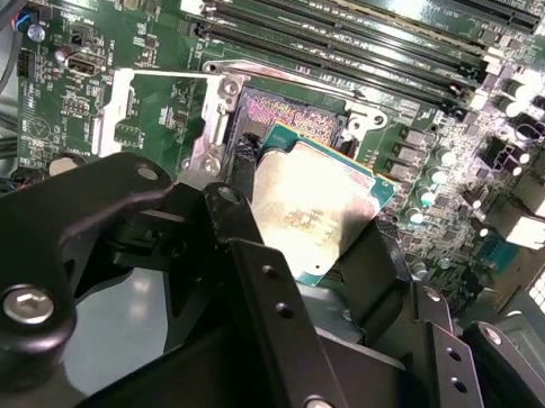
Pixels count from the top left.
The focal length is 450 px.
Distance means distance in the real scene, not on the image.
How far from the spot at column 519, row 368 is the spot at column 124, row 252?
9.7 cm
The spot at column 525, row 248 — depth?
26.9 cm
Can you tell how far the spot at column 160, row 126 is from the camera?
24.9 cm
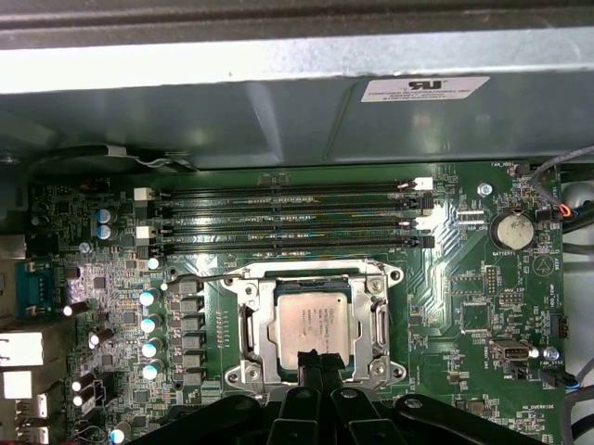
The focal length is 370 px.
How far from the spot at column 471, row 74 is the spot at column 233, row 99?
7.0 cm
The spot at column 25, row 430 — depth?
19.6 cm
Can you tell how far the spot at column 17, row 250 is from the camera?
18.5 cm
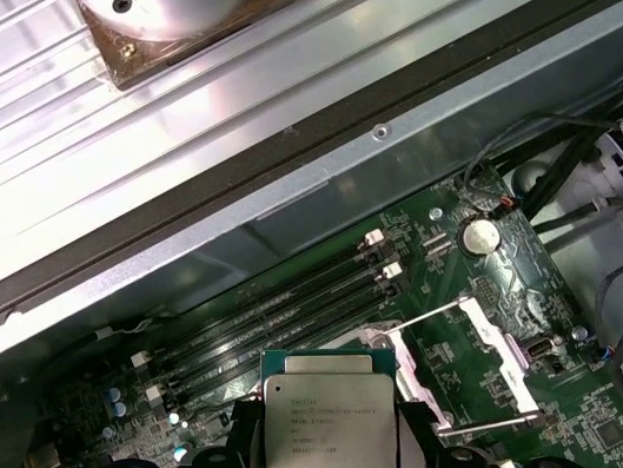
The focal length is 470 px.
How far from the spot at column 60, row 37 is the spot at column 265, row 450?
32.5 cm
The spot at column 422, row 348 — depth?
26.1 cm
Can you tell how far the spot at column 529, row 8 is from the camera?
13.1 cm
